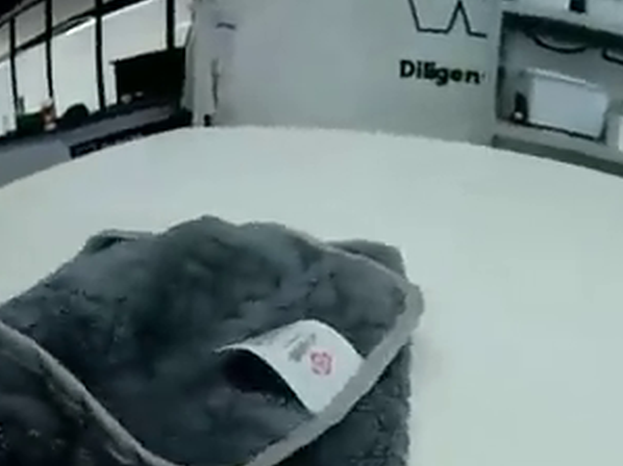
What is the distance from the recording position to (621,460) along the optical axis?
12.8cm

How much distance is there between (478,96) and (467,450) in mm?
2486

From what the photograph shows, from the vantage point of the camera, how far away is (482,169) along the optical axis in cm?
62.4

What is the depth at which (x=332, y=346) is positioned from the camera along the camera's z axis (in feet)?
0.55

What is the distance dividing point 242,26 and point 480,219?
103.40 inches

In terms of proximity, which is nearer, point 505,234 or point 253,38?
point 505,234

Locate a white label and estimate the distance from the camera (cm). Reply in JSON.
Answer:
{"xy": [301, 358], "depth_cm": 15.8}

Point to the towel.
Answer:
(69,415)

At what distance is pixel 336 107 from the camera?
263.2 centimetres

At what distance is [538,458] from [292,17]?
2771 millimetres

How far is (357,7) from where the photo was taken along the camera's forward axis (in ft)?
7.82

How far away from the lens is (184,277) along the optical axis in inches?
7.30

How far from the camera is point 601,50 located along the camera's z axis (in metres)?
1.89

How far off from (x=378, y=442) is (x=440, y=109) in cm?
253.4

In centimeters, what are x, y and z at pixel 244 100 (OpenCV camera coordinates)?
(-42.9, -86.5, 273.6)

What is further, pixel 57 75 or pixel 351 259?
pixel 57 75

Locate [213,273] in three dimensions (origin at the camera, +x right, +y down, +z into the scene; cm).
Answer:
(-4.3, 1.7, 19.2)

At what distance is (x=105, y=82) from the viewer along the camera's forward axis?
4052mm

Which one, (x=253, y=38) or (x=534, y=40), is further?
(x=253, y=38)
